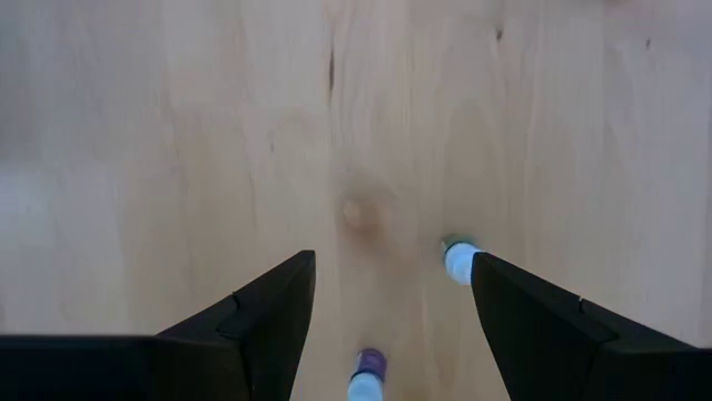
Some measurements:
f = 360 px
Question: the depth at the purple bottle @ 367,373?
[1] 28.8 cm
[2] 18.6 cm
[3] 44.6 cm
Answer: 2

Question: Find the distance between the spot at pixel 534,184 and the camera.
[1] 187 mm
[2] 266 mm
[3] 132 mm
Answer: 1

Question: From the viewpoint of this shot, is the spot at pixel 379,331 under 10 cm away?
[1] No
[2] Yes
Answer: 1

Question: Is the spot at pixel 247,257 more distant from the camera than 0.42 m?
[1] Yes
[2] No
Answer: 2

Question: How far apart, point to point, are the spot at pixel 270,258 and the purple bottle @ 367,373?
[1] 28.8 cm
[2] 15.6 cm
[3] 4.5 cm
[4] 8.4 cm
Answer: 4

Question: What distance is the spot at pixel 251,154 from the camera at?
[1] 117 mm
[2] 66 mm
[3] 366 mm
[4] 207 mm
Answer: 4

